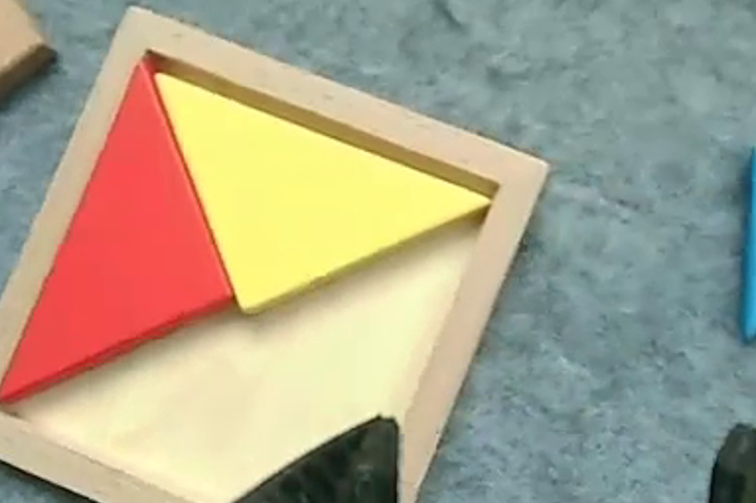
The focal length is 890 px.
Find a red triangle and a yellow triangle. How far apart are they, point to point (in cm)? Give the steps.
Red triangle: pixel (135, 271), depth ~ 22.9 cm
Yellow triangle: pixel (302, 206), depth ~ 22.6 cm
Gap across the image ~ 4.6 cm
Depth gap = 22.9 - 22.6 = 0.3 cm
Distance = sqrt(gap across the image**2 + depth gap**2) = sqrt(4.6**2 + 0.3**2) = 4.6 cm
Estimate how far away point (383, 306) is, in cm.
22.9
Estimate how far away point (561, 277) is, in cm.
22.8
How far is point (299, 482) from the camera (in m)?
0.110
